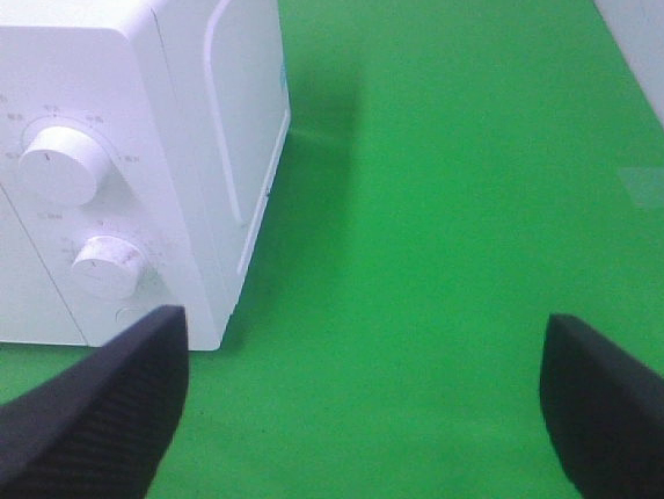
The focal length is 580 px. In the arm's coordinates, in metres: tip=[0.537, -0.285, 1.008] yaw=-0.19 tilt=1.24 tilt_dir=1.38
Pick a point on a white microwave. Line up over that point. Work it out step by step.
White microwave: pixel (145, 113)
Where the gripper would land: below the image
Offset right in the image ≈ -0.102 m
Offset up in the image ≈ 0.166 m
Image right, in the arm's axes = (cos(yaw), sin(yaw)) = (cos(-0.19), sin(-0.19)) = (0.982, -0.189)
Image up, in the arm's axes = (-sin(yaw), cos(yaw)) = (0.189, 0.982)
Move = offset right * image right + offset up * image up = -0.102 * (0.982, -0.189) + 0.166 * (0.189, 0.982) = (-0.069, 0.182) m
Target = tip + move = (0.537, -0.285) + (-0.069, 0.182) = (0.468, -0.103) m
Length of the move = sqrt((-0.069)^2 + 0.182^2) = 0.195 m
Lined up to begin with (within 0.02 m)? 0.195 >= 0.02, so no
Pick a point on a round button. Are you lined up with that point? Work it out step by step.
Round button: pixel (63, 165)
Where the gripper would land: below the image
Offset right in the image ≈ -0.140 m
Offset up in the image ≈ 0.151 m
Image right, in the arm's axes = (cos(yaw), sin(yaw)) = (cos(-0.19), sin(-0.19)) = (0.982, -0.189)
Image up, in the arm's axes = (-sin(yaw), cos(yaw)) = (0.189, 0.982)
Move = offset right * image right + offset up * image up = -0.140 * (0.982, -0.189) + 0.151 * (0.189, 0.982) = (-0.109, 0.175) m
Target = tip + move = (0.537, -0.285) + (-0.109, 0.175) = (0.428, -0.110) m
Length of the move = sqrt((-0.109)^2 + 0.175^2) = 0.206 m
Lined up (within 0.02 m)? 0.206 >= 0.02, so no
